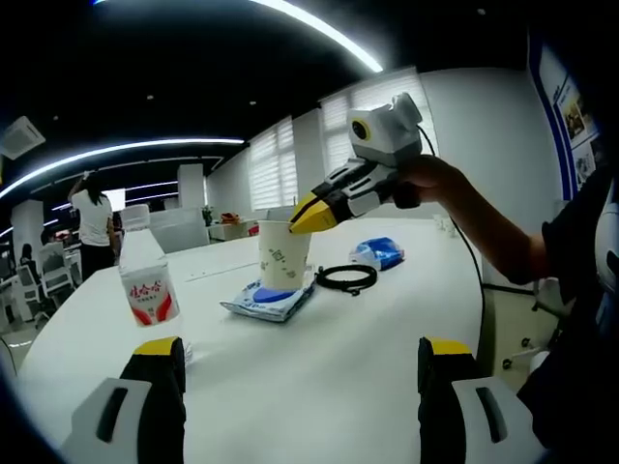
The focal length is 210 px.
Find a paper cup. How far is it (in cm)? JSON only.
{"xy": [284, 250], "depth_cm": 22.6}
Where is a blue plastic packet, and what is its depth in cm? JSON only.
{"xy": [381, 253], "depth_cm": 47.9}
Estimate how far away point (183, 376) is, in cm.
7.8
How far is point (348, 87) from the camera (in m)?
2.34
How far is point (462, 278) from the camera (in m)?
0.33
